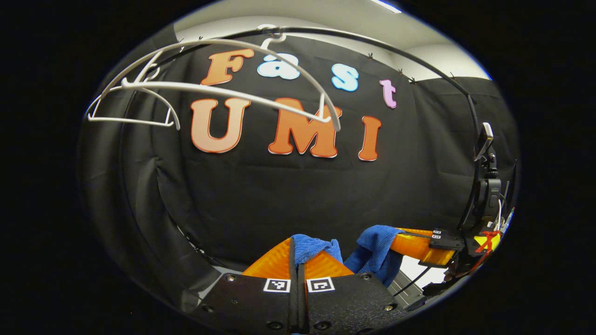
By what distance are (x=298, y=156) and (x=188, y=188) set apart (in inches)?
25.55

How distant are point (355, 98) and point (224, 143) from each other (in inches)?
28.90

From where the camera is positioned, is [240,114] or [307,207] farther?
[307,207]

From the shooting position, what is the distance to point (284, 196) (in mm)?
751

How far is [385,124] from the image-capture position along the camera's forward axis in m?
0.731

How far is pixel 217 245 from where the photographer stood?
77.9 centimetres

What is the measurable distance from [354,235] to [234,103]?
44.84 inches

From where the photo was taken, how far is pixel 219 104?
59.6 cm

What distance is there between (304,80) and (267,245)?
1.099 metres

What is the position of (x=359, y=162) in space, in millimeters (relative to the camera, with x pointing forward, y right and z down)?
(759, 339, -39)

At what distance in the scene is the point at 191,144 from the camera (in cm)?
62.2

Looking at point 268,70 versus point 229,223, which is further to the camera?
point 229,223

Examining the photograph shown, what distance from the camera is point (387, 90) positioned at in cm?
69.1

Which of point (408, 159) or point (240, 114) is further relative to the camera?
point (408, 159)

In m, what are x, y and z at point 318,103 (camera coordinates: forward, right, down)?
(0.675, 0.107, -0.373)

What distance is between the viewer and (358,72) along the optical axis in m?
0.667

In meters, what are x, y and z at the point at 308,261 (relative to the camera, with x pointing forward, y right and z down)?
(0.099, 0.010, 0.086)

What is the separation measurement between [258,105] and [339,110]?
41.1 cm

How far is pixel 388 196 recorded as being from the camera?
30.75 inches

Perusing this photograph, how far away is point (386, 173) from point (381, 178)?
47mm

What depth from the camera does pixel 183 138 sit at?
0.611 meters
